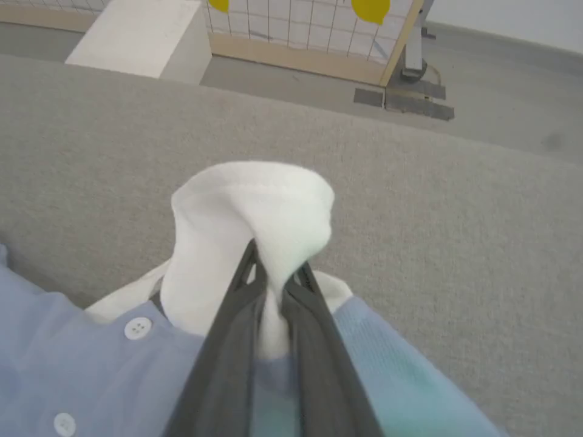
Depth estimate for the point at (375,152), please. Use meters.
The point at (375,152) sits about 0.275 m away.
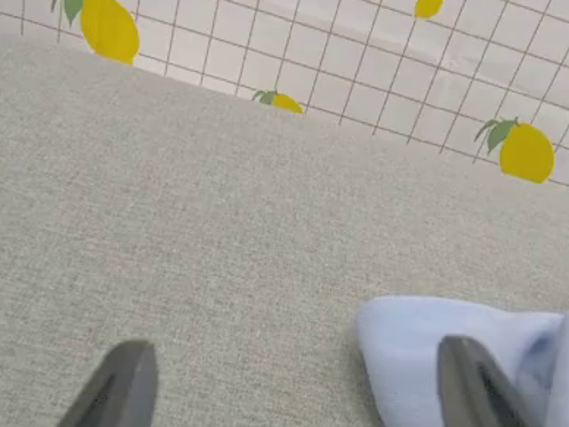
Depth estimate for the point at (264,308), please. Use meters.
The point at (264,308) sits about 0.275 m away.
